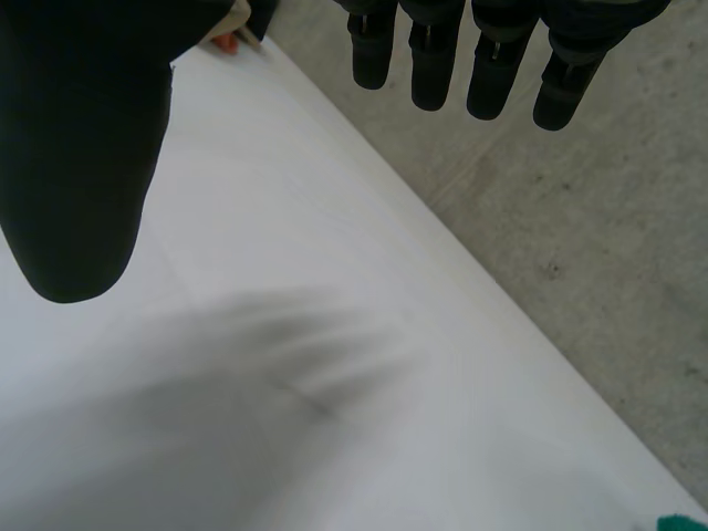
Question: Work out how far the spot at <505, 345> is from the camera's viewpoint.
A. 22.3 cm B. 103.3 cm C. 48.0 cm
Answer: C.

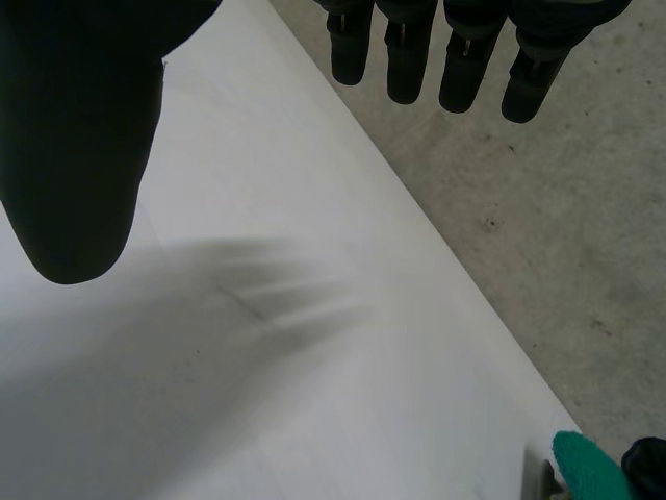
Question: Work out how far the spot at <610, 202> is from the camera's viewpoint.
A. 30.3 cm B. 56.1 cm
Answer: B.

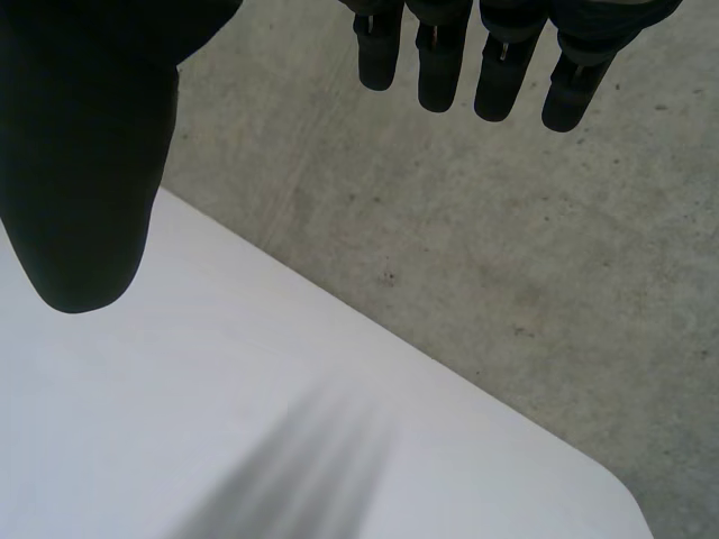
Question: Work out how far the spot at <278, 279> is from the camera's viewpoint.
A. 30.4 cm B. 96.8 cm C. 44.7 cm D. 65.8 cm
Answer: D.

